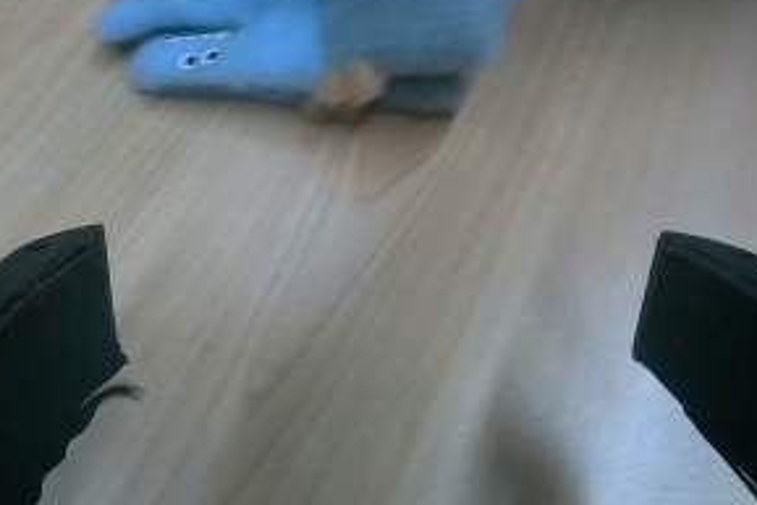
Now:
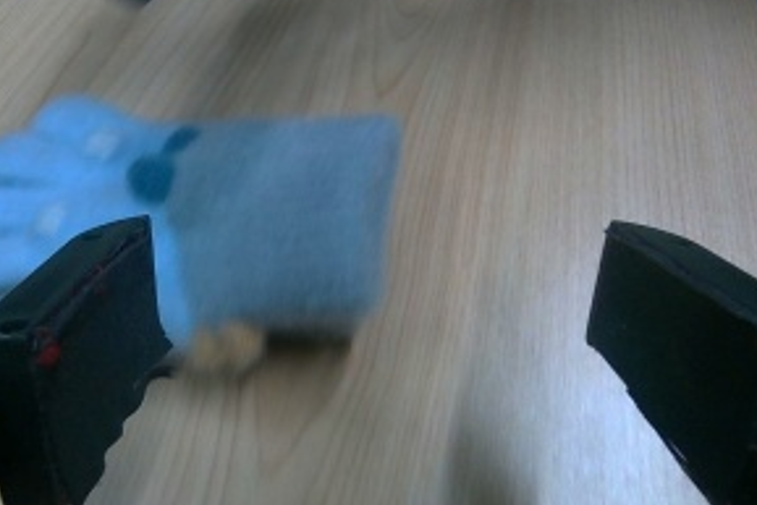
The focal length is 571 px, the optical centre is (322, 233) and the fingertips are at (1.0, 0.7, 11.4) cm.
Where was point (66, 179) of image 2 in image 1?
out of view
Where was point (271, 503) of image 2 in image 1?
[363, 220]
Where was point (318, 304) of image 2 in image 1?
[440, 48]
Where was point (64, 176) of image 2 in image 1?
out of view
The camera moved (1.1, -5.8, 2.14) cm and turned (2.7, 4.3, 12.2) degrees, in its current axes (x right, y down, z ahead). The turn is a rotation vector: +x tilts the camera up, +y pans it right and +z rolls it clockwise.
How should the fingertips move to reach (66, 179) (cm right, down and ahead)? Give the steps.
In image 1: out of view, so can't triangulate
Depth by eye ≈ 16.9 cm
Right of the camera = (x - centre x) * depth / focal length = (66 - 322) * 16.9 / 571 = -7.6 cm
Down from the camera = (y - centre y) * depth / focal length = (179 - 233) * 16.9 / 571 = -1.6 cm
From the fingertips = (right, down, depth) - fingertips = (-7.6, -1.6, 16.9) - (1.0, 0.7, 11.4) = (-8.6, -2.3, 5.5) cm
If I closed now, would that point be between the fingertips? no
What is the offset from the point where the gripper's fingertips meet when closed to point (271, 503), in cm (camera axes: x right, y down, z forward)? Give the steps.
In image 1: (363, 220)
Lens distortion: small
Without the rotation = (363, 220) rotated by (-2.7, -4.3, -12.2) degrees = (320, 243)
Disparity in y = 243 - 503 = -260 px
Pixels from centre = 243 - 233 = 10 px
Depth = (focal length * move down - pixels from centre * move ahead) / disparity = (571 * (-5.8) - 10 * 2.14) / (-260) = (-3311.8 - 21.4) / (-260) = -3333.2 / (-260) = 12.8 cm
Right of the camera = (x - centre x) * depth / focal length = (271 - 322) * 12.8 / 571 = -1.1 cm
Down from the camera = (y - centre y) * depth / focal length = (503 - 233) * 12.8 / 571 = 6.1 cm
From the fingertips = (right, down, depth) - fingertips = (-1.1, 6.1, 12.8) - (1.0, 0.7, 11.4) = (-2.1, 5.4, 1.4) cm
If I closed now, would that point be between the fingertips? no
